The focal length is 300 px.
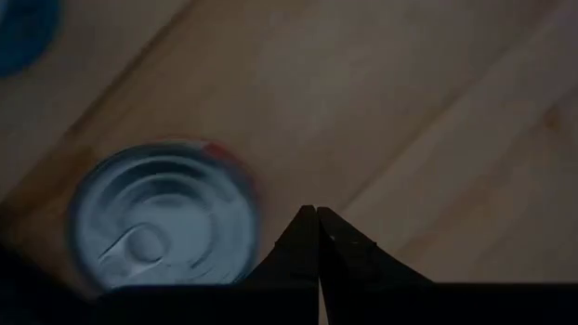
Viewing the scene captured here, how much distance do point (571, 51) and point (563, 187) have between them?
8.4 cm

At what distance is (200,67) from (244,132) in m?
0.040

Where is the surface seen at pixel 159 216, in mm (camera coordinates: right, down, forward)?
(-57, 24, 132)

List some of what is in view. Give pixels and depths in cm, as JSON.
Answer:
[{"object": "red-labelled tin", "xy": [160, 219], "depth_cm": 13.2}]

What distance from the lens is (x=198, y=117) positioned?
0.159 m

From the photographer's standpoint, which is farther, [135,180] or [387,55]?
[387,55]

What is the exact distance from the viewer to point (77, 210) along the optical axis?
0.425 feet

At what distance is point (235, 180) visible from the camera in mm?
134

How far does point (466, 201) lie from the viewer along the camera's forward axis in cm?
18.7

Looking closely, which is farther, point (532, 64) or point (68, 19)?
point (532, 64)

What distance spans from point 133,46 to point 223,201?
9.0 centimetres

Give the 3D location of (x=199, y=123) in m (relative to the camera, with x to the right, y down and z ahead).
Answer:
(-0.047, -0.020, 0.160)

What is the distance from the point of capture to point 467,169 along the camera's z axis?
18.2cm

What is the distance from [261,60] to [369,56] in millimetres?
58

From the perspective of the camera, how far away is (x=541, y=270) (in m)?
0.204

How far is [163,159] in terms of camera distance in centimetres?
12.9

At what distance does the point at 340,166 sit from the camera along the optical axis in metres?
0.173

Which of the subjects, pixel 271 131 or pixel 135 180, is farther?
pixel 271 131
